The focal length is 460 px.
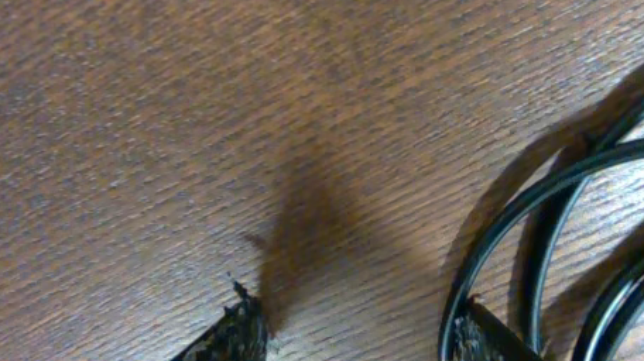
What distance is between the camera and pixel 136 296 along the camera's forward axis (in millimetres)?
104

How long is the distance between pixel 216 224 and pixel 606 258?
0.079 m

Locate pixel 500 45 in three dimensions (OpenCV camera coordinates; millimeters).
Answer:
(32, -24, 79)

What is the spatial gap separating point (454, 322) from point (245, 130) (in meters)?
0.058

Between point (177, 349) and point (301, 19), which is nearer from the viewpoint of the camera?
point (301, 19)

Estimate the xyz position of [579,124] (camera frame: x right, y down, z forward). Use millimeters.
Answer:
(48, -10, 80)

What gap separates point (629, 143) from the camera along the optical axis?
0.079 m

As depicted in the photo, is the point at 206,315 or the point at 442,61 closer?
the point at 442,61

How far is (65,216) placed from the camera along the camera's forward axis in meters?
0.100

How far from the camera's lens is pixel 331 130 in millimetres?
87

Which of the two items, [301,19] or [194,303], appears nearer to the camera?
[301,19]

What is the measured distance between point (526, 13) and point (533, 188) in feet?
0.106

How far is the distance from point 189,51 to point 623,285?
3.78 inches

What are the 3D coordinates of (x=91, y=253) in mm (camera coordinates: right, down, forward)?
(-48, 15, 102)

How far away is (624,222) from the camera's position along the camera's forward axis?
8.4 cm

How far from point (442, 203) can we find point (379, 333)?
3.2 cm

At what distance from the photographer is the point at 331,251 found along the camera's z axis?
0.310ft

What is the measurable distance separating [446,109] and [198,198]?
5.2 centimetres

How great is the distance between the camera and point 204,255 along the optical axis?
0.324 ft

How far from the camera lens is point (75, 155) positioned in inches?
3.78

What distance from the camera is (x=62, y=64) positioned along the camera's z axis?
91mm
